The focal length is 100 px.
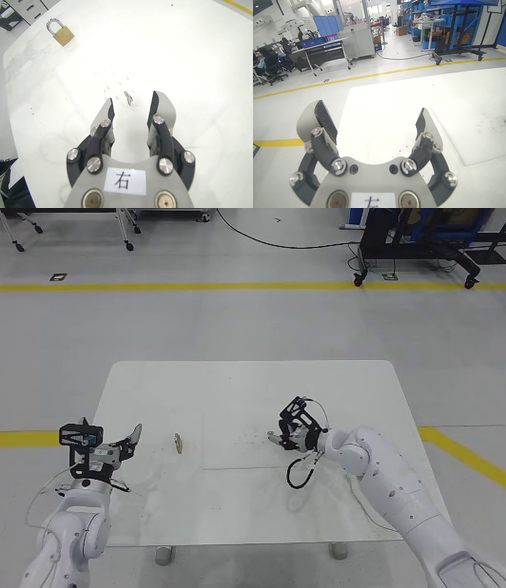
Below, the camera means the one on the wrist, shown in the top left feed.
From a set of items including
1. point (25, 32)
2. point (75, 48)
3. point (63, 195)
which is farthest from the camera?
point (25, 32)

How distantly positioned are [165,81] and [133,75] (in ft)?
0.19

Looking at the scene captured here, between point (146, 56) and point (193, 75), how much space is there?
90 mm

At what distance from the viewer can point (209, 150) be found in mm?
128

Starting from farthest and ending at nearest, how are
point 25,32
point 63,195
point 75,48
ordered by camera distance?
point 25,32 → point 75,48 → point 63,195

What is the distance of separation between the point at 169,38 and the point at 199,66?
0.08m

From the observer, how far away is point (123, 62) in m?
0.20

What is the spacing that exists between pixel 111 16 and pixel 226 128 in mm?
345

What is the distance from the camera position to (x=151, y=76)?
17.3cm

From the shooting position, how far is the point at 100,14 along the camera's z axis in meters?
0.26

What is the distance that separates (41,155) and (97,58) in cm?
24.4

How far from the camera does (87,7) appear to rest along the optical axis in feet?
0.94

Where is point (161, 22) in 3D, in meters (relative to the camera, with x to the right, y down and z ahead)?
(0.079, -0.179, 0.197)

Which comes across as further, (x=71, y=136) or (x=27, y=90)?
(x=27, y=90)

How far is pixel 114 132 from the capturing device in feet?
0.54

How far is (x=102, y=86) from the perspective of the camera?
19.3 cm

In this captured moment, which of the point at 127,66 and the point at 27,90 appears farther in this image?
the point at 27,90

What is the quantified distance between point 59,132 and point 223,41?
359 mm

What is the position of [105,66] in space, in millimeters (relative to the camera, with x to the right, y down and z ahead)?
(-44, -82, 203)

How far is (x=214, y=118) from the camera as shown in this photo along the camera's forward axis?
0.444ft

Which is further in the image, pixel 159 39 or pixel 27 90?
pixel 27 90

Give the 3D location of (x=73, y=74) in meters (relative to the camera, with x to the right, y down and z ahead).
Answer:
(-0.124, -0.071, 0.222)

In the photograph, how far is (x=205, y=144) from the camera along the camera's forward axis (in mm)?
131
